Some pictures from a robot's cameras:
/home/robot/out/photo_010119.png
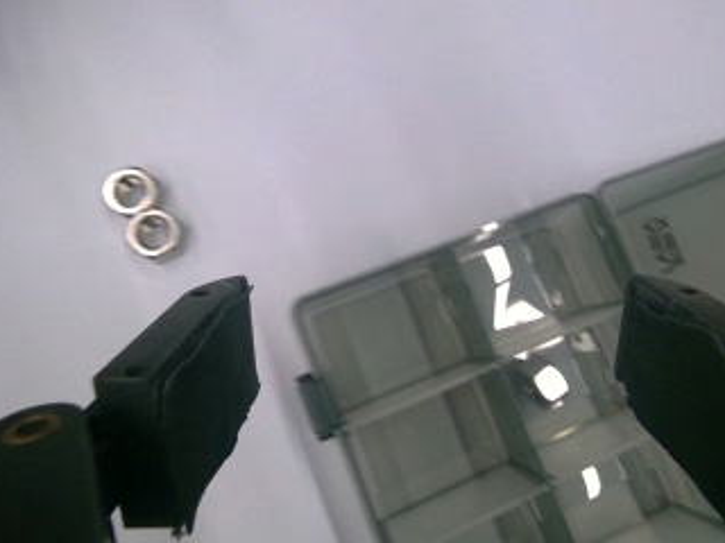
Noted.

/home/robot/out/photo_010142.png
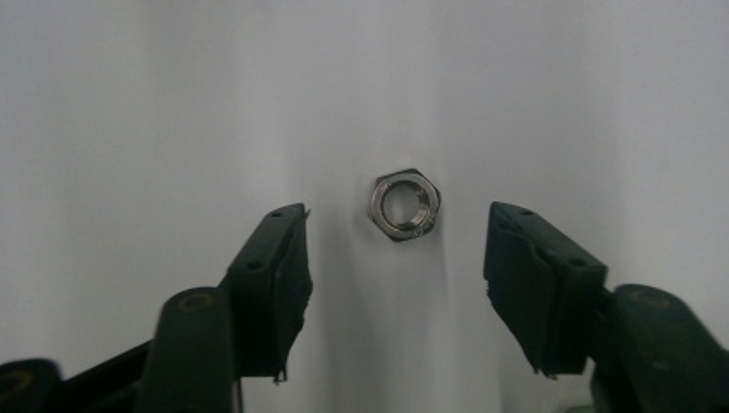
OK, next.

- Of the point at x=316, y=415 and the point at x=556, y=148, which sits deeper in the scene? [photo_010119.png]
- Farther: the point at x=556, y=148
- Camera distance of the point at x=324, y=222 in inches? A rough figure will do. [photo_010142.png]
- Its depth is about 5 in.
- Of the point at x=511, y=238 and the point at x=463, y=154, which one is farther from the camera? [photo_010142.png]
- The point at x=463, y=154 is the farther one.
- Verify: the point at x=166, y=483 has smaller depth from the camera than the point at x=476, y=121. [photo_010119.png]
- yes
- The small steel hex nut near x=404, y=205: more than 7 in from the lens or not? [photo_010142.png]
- no
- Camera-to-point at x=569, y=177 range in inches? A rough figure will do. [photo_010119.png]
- I'd estimate 9 in.
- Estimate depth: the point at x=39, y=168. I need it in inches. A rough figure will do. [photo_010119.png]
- 9 in.
